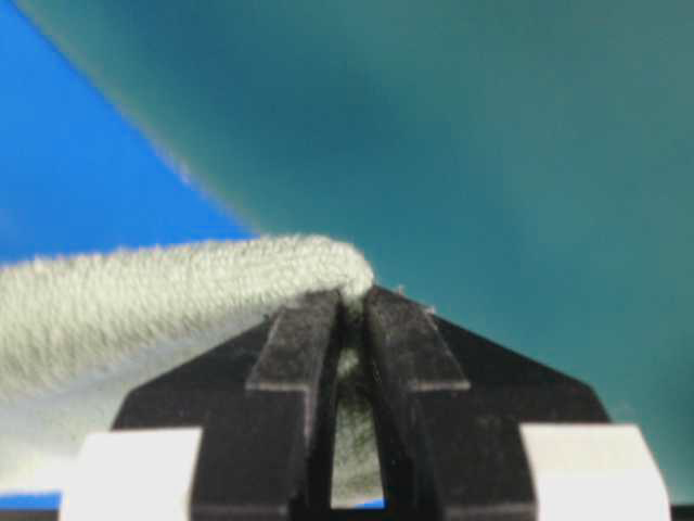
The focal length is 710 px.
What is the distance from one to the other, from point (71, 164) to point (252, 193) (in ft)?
0.476

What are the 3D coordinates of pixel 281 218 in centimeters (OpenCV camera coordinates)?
(-5.3, -4.5, 60.4)

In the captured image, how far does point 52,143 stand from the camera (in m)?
0.554

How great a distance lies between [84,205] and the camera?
53.7 centimetres

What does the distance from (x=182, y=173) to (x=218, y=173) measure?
1.17 inches

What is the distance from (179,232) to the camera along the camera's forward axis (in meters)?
0.555

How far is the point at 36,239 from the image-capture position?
512mm

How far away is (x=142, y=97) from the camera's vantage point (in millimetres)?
588

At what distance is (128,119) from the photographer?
0.590 meters

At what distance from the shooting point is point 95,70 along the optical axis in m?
0.599

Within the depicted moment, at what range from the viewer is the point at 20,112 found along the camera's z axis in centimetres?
55.7

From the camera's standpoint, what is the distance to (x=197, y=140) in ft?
1.918

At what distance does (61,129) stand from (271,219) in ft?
0.602

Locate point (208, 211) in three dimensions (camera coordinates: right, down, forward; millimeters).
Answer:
(-109, -49, 576)

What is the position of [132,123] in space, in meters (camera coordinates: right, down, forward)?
(-0.176, -0.123, 0.589)
